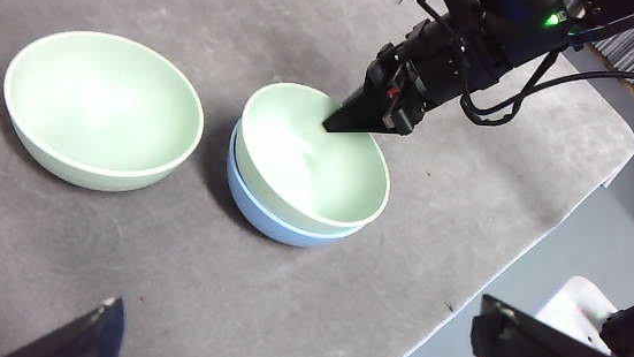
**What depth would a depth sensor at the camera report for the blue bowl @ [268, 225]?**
Approx. 0.410 m.

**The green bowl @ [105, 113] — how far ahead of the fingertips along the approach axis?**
Approx. 0.314 m.

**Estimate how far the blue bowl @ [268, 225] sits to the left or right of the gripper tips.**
0.026 m left.

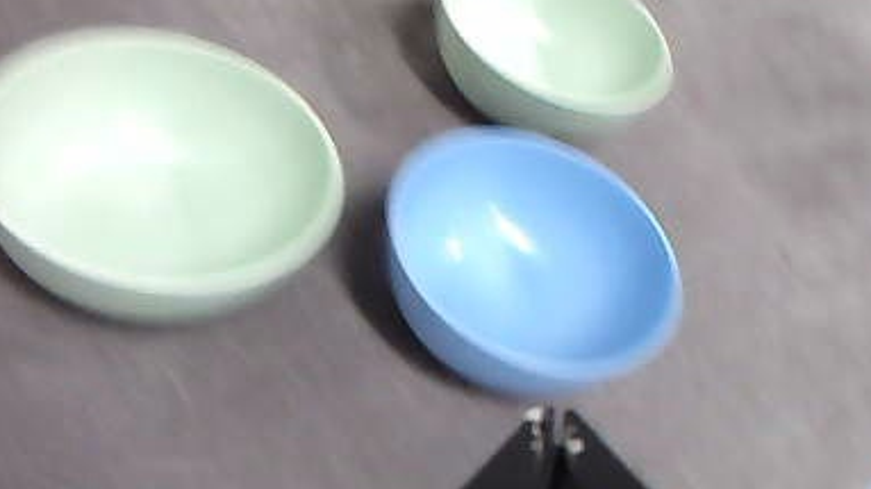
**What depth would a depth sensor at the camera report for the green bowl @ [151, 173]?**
Approx. 0.452 m.

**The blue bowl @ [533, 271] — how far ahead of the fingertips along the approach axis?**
Approx. 0.353 m.

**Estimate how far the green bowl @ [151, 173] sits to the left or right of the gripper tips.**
0.175 m left.

